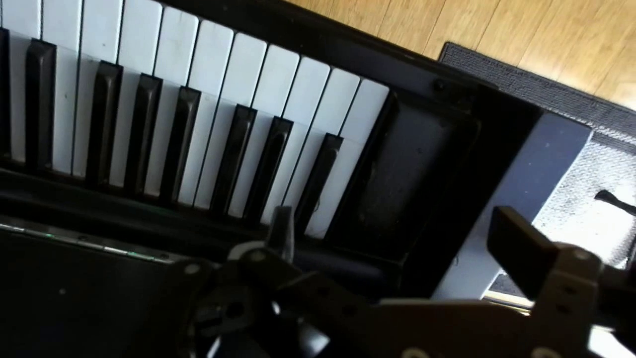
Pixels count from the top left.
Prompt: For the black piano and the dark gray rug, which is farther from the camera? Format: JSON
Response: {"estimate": "dark gray rug"}

